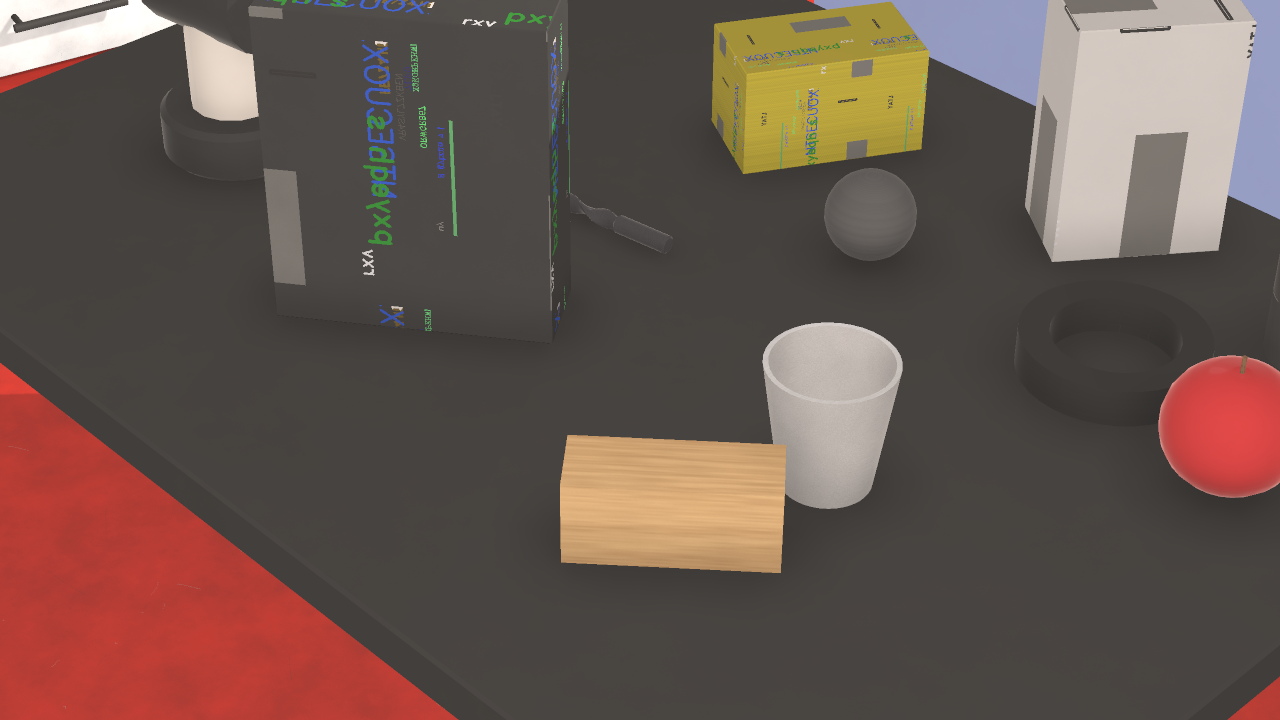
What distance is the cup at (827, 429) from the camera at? 4.3 ft.
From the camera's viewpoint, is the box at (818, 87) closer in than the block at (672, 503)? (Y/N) N.
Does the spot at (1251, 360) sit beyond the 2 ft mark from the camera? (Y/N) Y.
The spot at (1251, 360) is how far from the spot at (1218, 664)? 0.6 ft.
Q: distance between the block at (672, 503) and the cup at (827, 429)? 0.3 ft.
